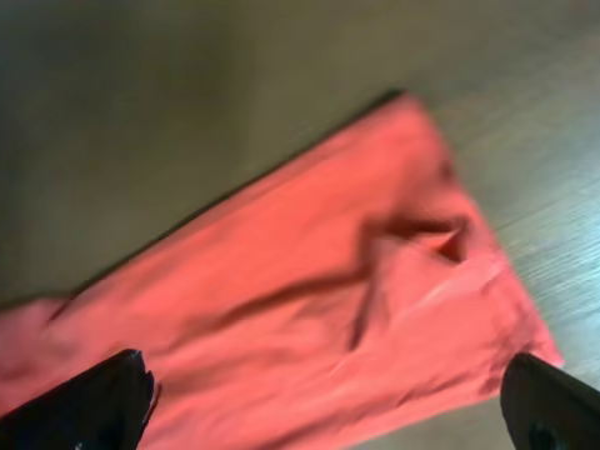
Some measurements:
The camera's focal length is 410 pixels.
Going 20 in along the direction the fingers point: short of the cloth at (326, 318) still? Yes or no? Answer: no
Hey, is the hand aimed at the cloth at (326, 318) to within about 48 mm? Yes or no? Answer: no
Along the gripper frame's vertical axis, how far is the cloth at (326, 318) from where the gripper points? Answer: down 4.5 in
